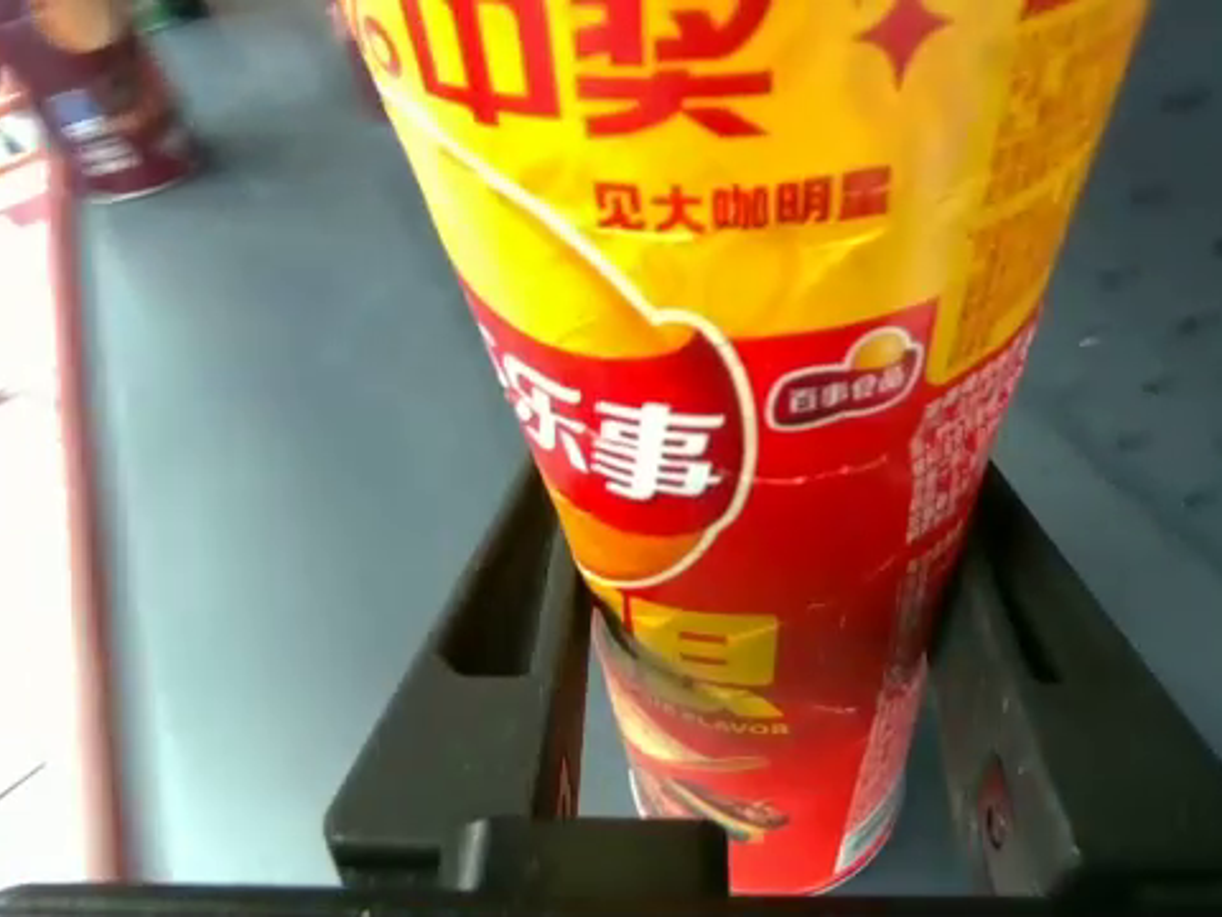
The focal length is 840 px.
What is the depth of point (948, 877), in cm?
19.5
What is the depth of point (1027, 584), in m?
0.094
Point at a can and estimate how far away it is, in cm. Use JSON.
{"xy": [75, 54], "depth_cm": 36.1}
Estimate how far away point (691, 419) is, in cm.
6.7
